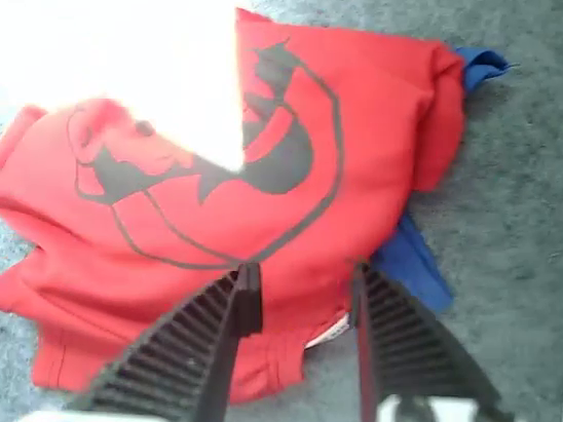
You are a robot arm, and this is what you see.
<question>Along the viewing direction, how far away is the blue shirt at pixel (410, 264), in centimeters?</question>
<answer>That's 24.5 cm.</answer>
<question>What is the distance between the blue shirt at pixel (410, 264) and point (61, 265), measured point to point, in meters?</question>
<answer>It's about 0.175 m.</answer>
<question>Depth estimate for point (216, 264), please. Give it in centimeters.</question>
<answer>Its depth is about 20.4 cm.</answer>
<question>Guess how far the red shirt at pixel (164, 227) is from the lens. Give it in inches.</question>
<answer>About 8.2 in.</answer>
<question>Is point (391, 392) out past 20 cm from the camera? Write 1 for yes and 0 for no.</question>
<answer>0</answer>
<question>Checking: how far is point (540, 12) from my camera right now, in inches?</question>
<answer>It's about 9.2 in away.</answer>
